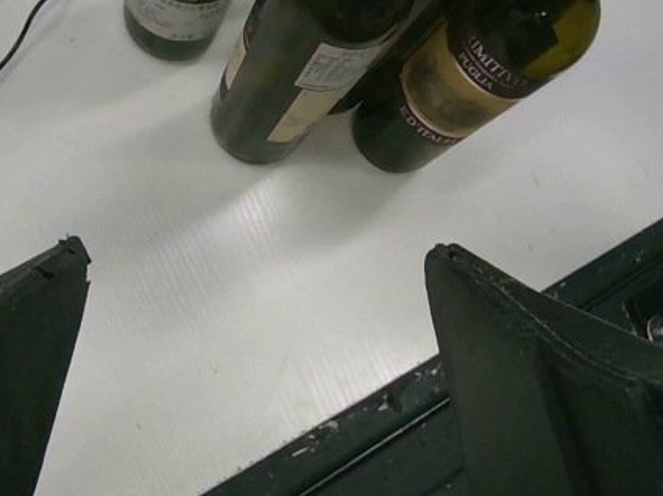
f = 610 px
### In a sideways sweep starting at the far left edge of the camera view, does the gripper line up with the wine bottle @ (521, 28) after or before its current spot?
after

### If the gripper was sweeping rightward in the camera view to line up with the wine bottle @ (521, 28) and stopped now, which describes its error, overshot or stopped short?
stopped short

